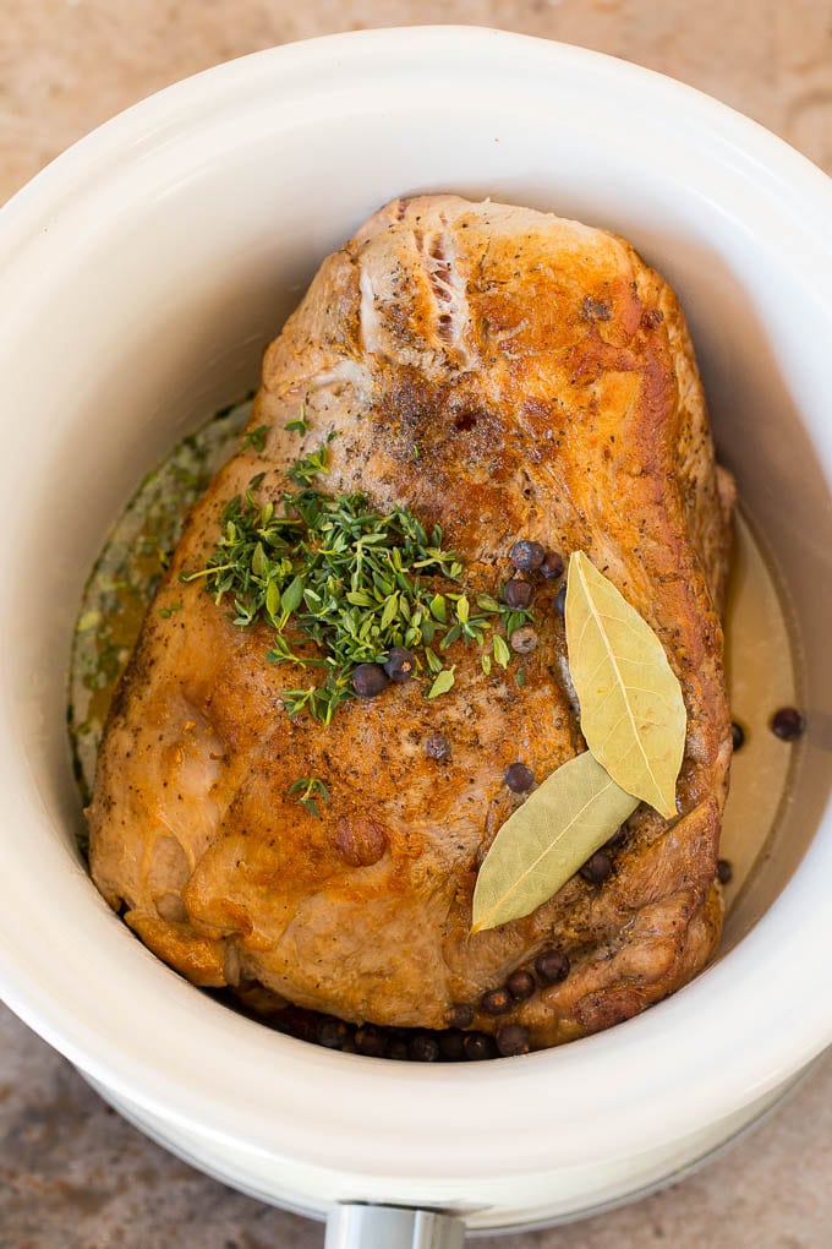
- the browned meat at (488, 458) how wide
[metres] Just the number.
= 0.138
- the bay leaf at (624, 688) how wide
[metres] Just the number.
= 0.023
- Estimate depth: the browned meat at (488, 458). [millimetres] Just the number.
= 469
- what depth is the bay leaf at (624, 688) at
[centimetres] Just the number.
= 45.5
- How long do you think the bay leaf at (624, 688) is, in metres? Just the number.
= 0.066
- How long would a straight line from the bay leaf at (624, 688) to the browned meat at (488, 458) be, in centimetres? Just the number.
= 6.5
